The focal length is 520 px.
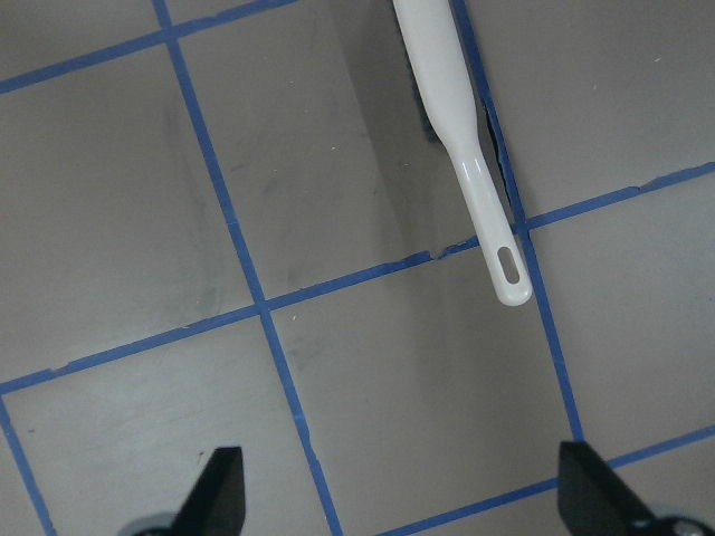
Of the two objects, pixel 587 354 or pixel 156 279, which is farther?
pixel 587 354

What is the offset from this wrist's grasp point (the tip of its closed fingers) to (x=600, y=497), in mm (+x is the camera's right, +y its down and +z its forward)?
(44, -6, -40)

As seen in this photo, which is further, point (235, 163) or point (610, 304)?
point (610, 304)

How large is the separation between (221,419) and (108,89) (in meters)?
0.295

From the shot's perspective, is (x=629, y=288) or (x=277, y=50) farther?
(x=629, y=288)

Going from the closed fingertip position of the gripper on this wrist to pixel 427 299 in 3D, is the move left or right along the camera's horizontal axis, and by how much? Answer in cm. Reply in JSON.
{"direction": "right", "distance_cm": 4.5}

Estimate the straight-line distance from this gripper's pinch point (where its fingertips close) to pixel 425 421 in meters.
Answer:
0.323

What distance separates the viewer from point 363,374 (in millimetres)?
461

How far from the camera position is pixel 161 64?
423 mm

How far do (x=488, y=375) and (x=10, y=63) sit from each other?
0.482 metres

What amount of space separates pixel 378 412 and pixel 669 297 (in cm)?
28.5

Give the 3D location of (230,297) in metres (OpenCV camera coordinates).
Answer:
(-0.116, 0.029, 0.447)

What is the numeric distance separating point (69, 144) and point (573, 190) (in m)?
0.429

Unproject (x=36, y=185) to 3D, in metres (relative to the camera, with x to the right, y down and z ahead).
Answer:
(-0.272, -0.065, 0.427)

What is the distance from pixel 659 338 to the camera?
0.473 m

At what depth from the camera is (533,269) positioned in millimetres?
459

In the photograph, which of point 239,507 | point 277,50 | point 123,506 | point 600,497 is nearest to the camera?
point 600,497

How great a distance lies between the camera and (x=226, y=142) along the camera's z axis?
43.3 cm

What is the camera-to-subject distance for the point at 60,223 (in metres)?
0.432

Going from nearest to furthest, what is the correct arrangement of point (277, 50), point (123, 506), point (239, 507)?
point (239, 507) < point (277, 50) < point (123, 506)

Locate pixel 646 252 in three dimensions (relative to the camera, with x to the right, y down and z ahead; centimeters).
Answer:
(25.3, -1.0, 46.3)

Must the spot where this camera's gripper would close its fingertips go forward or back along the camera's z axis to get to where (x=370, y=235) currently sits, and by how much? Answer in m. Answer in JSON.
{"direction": "forward", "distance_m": 0.288}

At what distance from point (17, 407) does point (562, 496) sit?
1.550 feet

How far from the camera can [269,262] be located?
0.446m

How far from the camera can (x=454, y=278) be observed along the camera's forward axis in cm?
45.6

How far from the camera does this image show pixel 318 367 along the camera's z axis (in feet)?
1.503

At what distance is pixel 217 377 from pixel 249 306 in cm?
7.0
